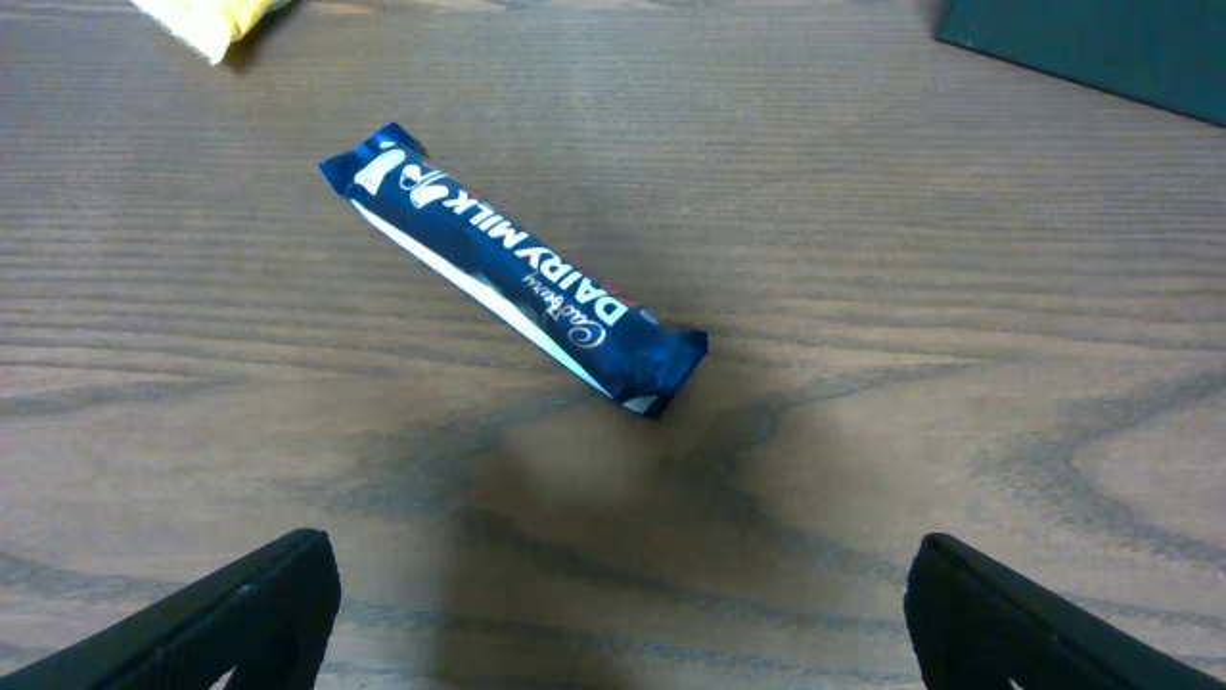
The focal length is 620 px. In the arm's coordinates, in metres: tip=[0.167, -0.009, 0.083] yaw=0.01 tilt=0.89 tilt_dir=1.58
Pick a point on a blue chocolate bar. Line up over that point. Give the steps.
Blue chocolate bar: pixel (636, 357)
Where the gripper would land: (612, 599)
Offset right in the picture ≈ 0.007 m
Offset up in the picture ≈ 0.068 m
Picture right, in the arm's axes = (cos(yaw), sin(yaw)) = (cos(0.01), sin(0.01)) = (1.000, 0.010)
Picture up, in the arm's axes = (-sin(yaw), cos(yaw)) = (-0.010, 1.000)
Move = offset right × picture right + offset up × picture up = 0.007 × (1.000, 0.010) + 0.068 × (-0.010, 1.000) = (0.006, 0.068) m
New position = tip + move = (0.167, -0.009) + (0.006, 0.068) = (0.173, 0.059) m
Distance to move = √(0.006² + 0.068²) = 0.068 m
Lined up before the move (within 0.02 m)? 0.068 ≥ 0.02, so no
